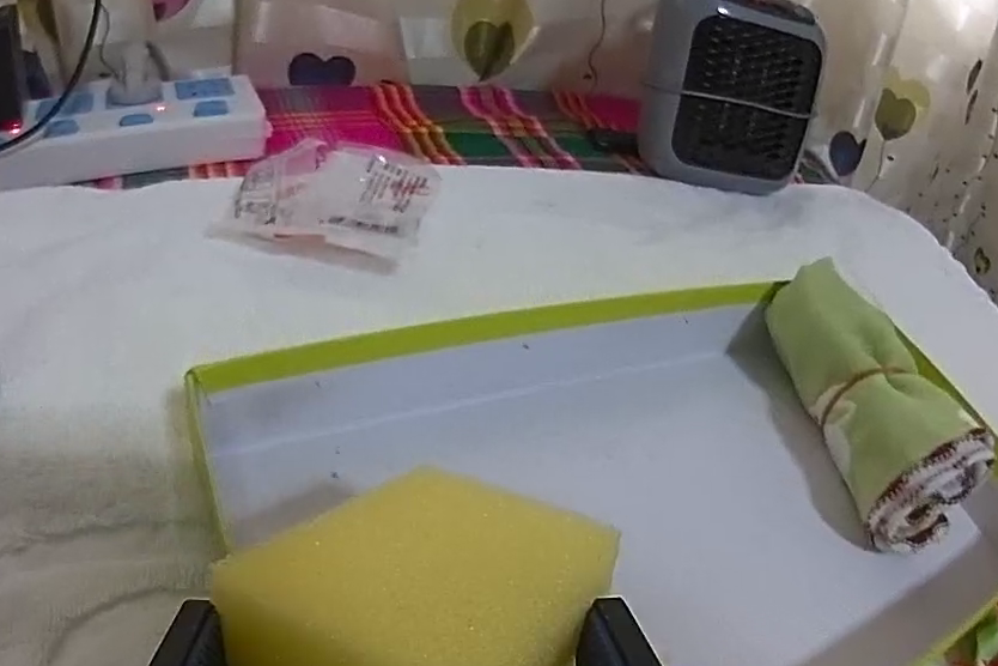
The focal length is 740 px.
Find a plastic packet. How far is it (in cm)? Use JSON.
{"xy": [332, 204], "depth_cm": 30.1}
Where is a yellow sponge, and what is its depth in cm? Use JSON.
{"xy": [415, 629], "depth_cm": 10.5}
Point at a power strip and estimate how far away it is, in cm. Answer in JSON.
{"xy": [56, 138], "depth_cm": 33.6}
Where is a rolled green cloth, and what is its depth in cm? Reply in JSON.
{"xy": [876, 407], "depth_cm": 21.1}
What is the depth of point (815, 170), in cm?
51.5
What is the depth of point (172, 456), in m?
0.213
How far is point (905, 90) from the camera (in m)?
0.545
